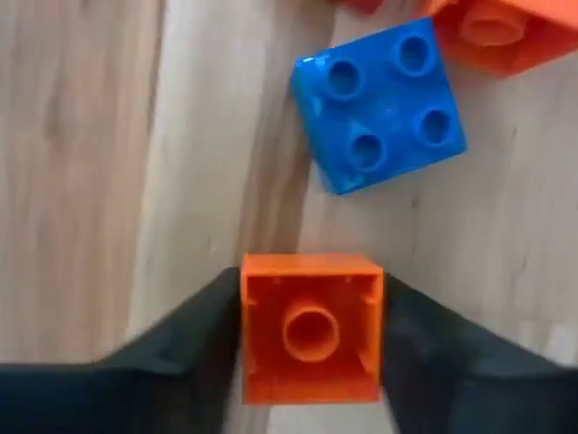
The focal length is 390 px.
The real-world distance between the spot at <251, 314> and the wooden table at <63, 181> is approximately 0.060 metres.
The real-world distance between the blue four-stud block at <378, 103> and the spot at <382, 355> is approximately 0.056 metres.
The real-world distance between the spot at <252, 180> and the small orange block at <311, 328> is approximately 0.040 metres.
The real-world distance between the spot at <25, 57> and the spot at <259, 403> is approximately 0.101 metres.
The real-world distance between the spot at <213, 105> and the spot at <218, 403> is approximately 0.070 metres.
